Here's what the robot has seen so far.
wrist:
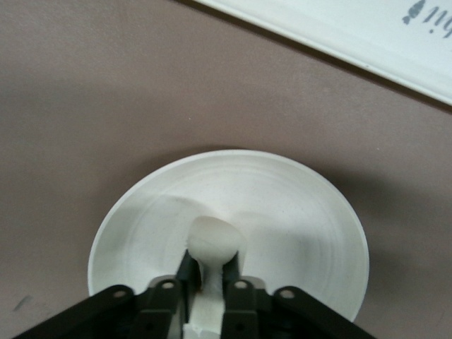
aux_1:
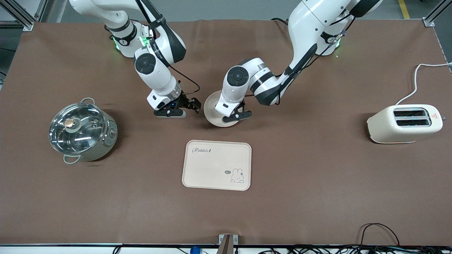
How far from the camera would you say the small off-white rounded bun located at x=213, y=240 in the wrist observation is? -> Looks like 16.0 cm.
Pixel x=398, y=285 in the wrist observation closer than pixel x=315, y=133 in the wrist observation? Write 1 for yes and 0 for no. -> 0
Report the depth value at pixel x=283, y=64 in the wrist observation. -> About 17.7 cm.
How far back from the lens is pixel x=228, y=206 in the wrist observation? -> Around 19.0 cm.
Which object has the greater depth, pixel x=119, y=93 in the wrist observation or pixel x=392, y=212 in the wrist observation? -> Pixel x=392, y=212 in the wrist observation.
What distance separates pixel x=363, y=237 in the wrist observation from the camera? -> About 18.3 cm.
